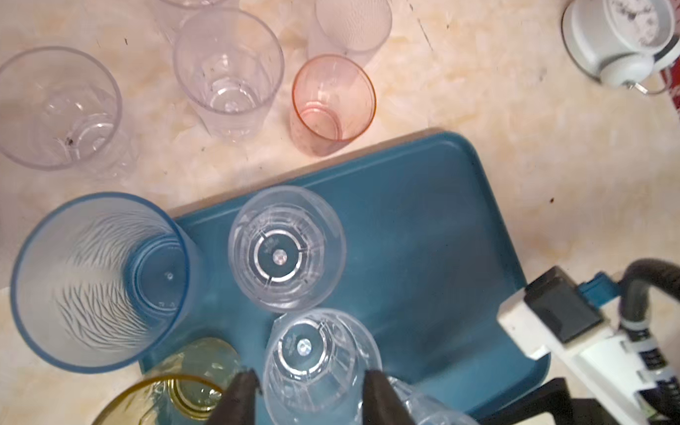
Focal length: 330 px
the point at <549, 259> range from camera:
424 millimetres
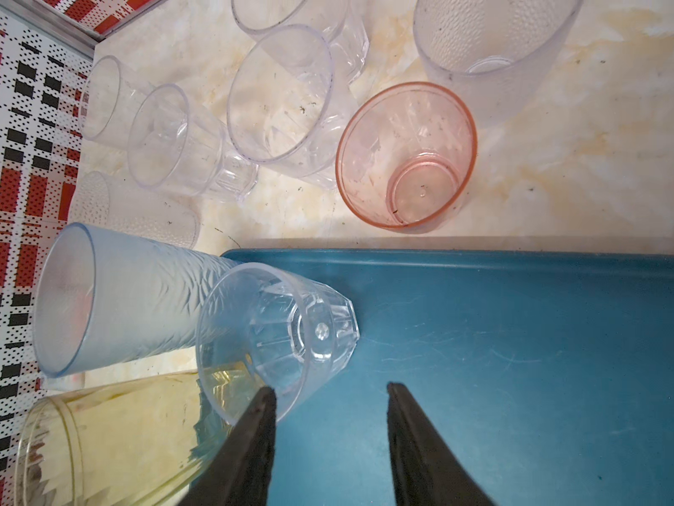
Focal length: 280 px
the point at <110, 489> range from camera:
146 millimetres
